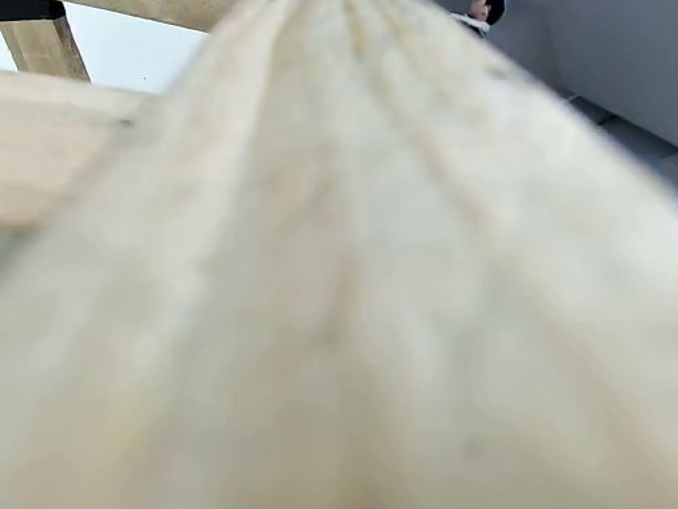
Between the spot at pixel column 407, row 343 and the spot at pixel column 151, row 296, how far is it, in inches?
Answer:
Approx. 1.8 in
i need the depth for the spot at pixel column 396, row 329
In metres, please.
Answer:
Approx. 0.070 m
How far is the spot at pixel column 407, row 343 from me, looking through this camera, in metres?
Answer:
Approx. 0.069 m
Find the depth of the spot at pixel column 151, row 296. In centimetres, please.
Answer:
Approx. 7.0 cm
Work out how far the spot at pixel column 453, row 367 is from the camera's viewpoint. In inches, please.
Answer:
Approx. 2.6 in
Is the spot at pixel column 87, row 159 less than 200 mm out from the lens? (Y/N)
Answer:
Y
